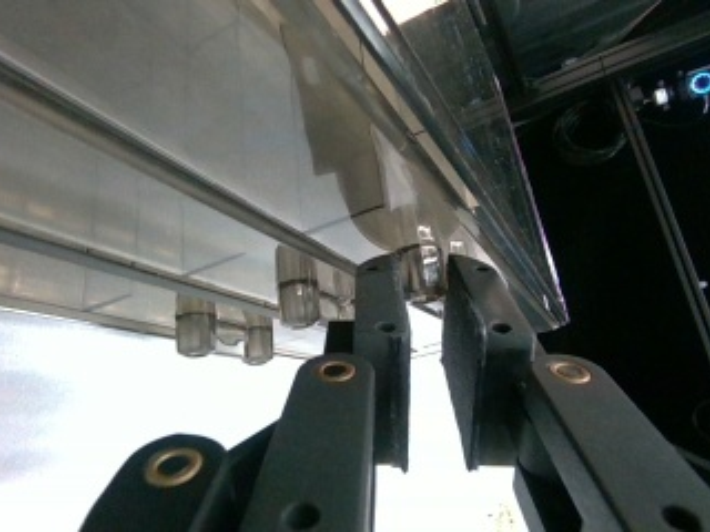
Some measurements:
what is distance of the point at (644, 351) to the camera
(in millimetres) 1175 millimeters.
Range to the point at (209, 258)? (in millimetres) 87 millimeters.
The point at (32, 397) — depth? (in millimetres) 117 millimeters.
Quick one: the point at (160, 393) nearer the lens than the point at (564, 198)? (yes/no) Yes.
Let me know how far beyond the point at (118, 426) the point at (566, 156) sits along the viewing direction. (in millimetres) 1289 millimeters.
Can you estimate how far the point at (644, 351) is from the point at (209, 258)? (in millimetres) 1343 millimeters.
